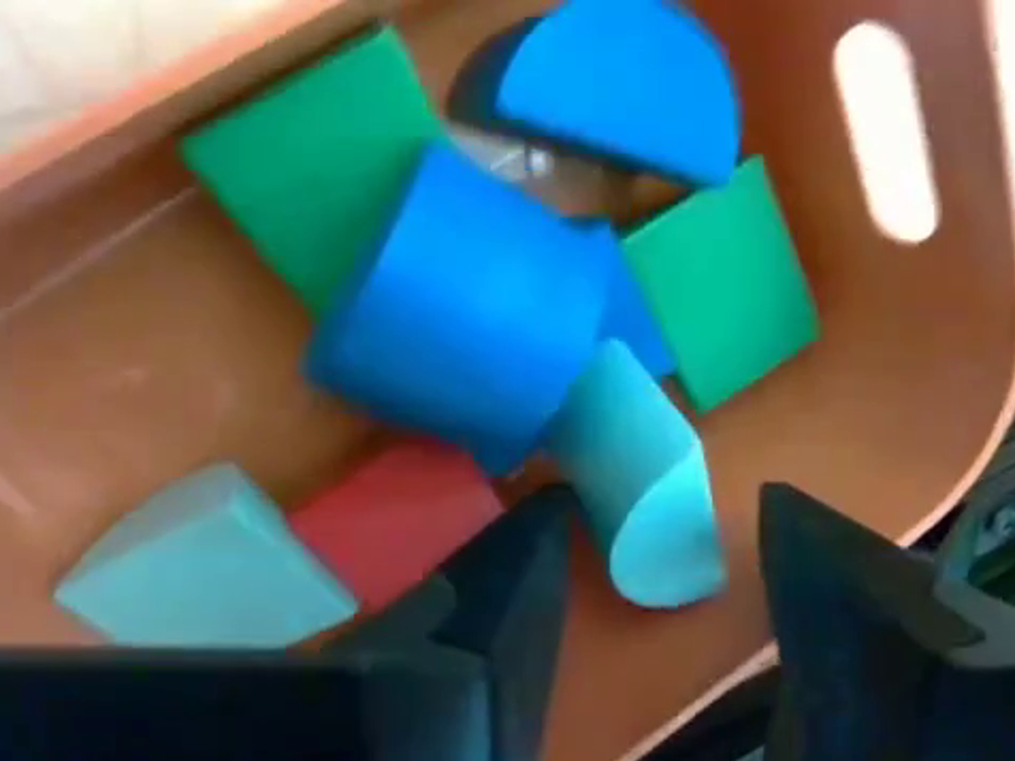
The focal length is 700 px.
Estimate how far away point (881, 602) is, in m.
0.07
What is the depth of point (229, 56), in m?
0.06
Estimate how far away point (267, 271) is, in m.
0.11
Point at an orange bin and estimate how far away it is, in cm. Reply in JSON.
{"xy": [111, 329], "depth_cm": 10.8}
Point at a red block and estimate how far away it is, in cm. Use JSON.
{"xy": [387, 523], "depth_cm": 11.2}
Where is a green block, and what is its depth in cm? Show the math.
Location: (305, 158)
Edges: (245, 232), (421, 90)
Size in the image = sqrt((421 - 245)**2 + (232 - 90)**2) = 226 px
Actual size ~ 2.9 cm
Distance = focal length * actual size / size in the image = 700 * 2.9 / 226 = 9.0 cm
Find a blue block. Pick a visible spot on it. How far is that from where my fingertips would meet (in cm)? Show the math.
Where the fingertips would meet: at (663, 504), depth ~ 10.9 cm
Blue block: at (623, 444), depth ~ 9.7 cm
Ahead = object depth - fingertip depth = 9.7 - 10.9 = -1.2 cm
Right of the fingertips ~ -0.7 cm
Down from the fingertips ~ -1.0 cm
Straight-line distance = sqrt(ahead**2 + right**2 + down**2) = sqrt((-1.2)**2 + (-0.7)**2 + (-1.0)**2) = 1.7 cm
